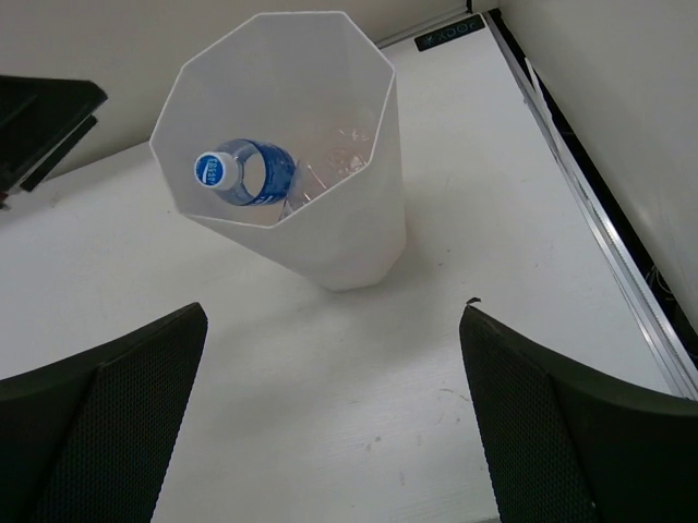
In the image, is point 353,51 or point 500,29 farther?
point 500,29

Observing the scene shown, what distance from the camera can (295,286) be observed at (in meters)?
0.616

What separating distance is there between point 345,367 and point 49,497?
1.622 ft

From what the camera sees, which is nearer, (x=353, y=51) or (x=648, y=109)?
(x=353, y=51)

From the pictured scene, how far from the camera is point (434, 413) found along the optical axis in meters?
0.513

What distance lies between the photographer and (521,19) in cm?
65.7

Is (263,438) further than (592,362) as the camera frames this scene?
Yes

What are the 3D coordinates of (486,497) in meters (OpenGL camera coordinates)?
(0.153, -0.256, -0.471)

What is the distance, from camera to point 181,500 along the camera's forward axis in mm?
559

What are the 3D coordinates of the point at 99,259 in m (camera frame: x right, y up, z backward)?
(-0.427, 0.014, -0.725)

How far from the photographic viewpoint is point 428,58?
686 millimetres

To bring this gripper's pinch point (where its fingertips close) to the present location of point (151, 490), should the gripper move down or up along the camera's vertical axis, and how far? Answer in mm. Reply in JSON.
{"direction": "down", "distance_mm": 42}

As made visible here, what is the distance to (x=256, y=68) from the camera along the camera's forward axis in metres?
0.427

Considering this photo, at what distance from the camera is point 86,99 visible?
26.3cm

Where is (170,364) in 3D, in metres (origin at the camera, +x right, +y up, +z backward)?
(-0.052, -0.028, -0.123)

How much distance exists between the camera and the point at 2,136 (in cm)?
23.9

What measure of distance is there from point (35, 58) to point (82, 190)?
0.789ft

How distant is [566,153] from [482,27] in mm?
255

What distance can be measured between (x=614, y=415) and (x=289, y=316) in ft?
1.826

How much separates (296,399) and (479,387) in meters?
0.470

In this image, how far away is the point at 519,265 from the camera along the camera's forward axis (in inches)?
21.38

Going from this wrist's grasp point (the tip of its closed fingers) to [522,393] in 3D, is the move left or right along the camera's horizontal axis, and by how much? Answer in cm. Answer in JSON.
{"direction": "right", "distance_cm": 4.5}

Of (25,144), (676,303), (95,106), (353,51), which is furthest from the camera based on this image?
(676,303)

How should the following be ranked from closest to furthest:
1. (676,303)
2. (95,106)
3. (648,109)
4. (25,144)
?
(25,144), (95,106), (648,109), (676,303)

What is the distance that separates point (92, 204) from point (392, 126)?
0.656 metres

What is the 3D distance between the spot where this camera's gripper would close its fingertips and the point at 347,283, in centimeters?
39.5

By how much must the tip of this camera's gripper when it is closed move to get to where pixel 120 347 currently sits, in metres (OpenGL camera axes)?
(-0.050, -0.003, 0.045)
